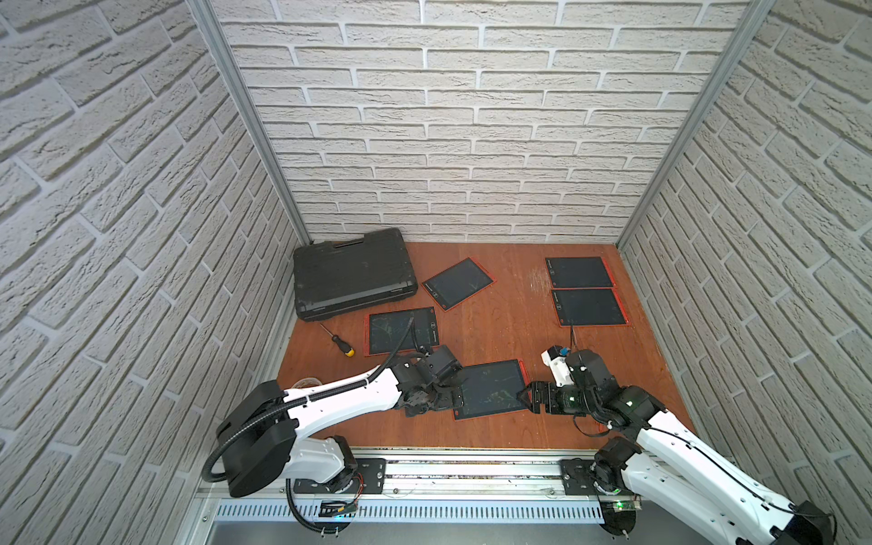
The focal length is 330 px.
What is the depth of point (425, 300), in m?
1.07
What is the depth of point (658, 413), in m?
0.55
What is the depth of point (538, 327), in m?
1.02
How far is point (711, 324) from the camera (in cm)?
84.1
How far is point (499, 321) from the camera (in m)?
1.03
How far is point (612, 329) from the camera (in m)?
1.01
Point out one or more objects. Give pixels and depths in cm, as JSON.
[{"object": "black plastic tool case", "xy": [370, 271], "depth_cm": 105.7}]
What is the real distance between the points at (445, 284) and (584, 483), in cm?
65.4
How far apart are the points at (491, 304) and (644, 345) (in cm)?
46.6
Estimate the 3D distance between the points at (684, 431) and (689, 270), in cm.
56.3
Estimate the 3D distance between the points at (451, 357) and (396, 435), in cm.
32.5
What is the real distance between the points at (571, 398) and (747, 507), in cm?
28.6
